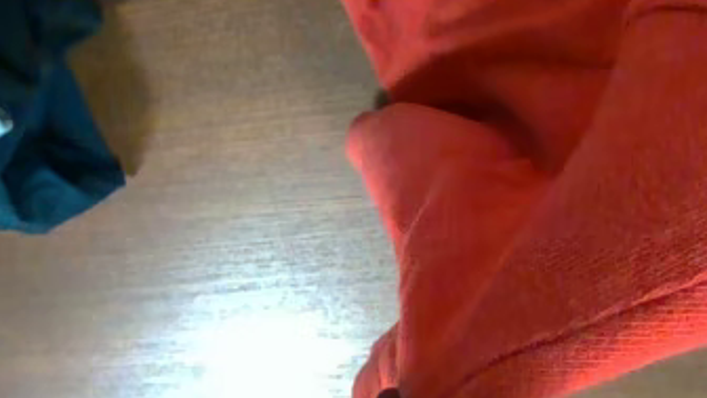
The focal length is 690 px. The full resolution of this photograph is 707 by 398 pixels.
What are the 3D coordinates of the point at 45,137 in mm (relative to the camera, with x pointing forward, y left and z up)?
(293, 124, 25)

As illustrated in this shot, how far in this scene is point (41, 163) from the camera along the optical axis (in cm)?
28.1

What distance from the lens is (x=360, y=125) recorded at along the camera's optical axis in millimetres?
260

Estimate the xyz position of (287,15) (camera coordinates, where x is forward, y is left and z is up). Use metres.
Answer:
(0.264, 0.024, 0.070)

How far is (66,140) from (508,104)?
18.9 cm

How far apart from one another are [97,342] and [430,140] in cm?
23.0

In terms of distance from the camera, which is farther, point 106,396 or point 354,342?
point 106,396

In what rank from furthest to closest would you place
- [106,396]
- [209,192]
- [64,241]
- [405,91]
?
[106,396] → [64,241] → [209,192] → [405,91]

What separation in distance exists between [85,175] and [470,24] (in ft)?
0.566

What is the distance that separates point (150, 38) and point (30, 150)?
64mm

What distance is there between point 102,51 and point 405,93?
138 millimetres

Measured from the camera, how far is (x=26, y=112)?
25.6 centimetres

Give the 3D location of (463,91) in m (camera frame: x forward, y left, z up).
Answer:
(0.234, -0.039, 0.037)

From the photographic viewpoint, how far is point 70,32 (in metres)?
0.275

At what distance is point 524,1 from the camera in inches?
8.52

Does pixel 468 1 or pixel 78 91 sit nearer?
pixel 468 1

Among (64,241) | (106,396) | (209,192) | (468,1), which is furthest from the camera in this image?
(106,396)

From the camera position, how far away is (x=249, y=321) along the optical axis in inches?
12.81

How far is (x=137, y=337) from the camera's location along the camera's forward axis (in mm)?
356

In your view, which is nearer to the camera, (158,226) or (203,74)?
(203,74)

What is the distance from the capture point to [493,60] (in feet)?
0.742

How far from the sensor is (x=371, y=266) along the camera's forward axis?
0.290 meters

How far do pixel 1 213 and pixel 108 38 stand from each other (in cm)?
8.2
